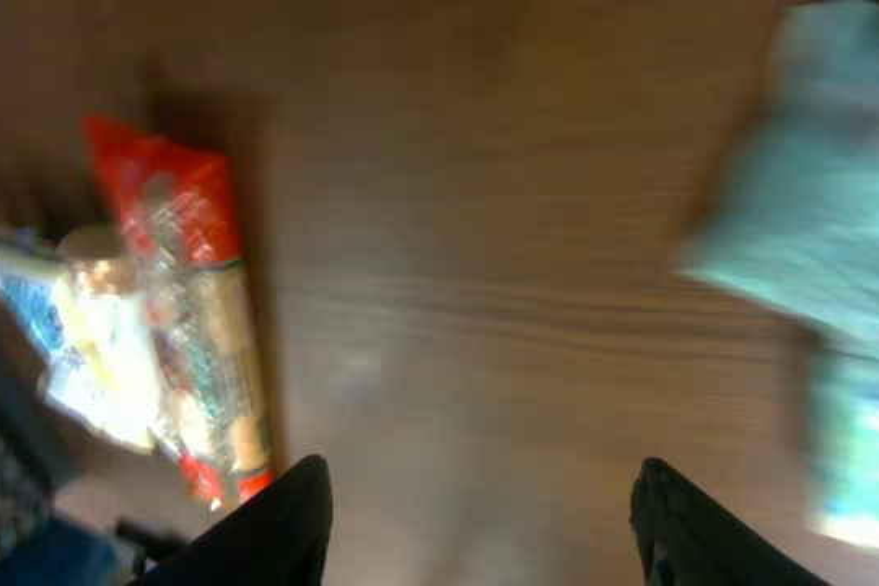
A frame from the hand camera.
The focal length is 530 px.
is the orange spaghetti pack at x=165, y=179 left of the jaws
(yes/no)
Yes.

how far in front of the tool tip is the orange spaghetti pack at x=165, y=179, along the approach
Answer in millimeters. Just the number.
193

